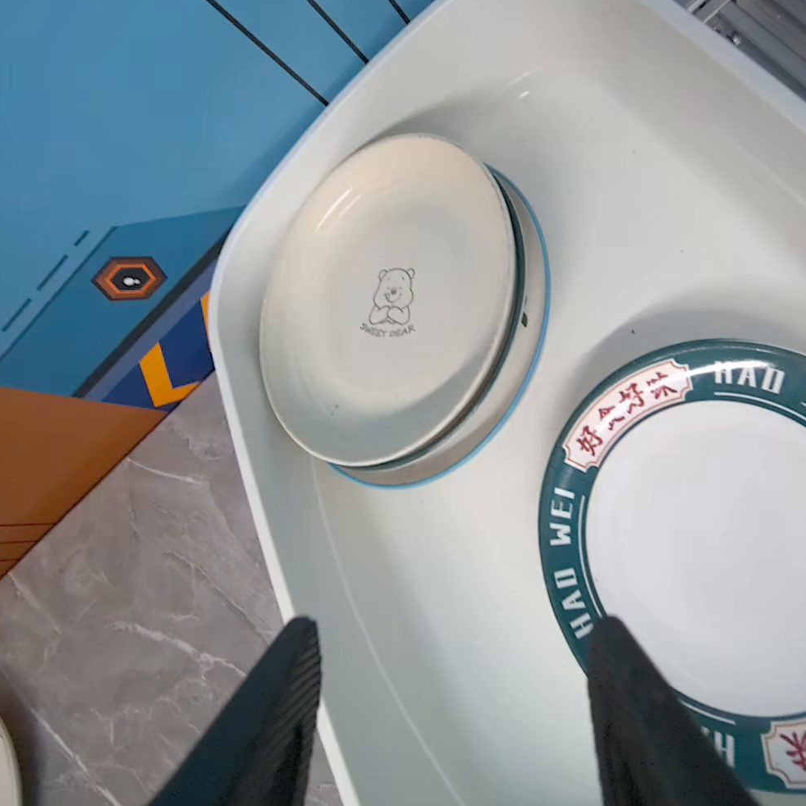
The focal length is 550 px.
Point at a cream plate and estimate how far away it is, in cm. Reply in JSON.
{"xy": [391, 286], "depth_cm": 37.7}
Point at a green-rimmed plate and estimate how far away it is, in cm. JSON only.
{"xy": [757, 518], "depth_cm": 27.7}
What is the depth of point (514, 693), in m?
0.314
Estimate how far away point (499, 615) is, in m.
0.328
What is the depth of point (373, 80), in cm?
35.5
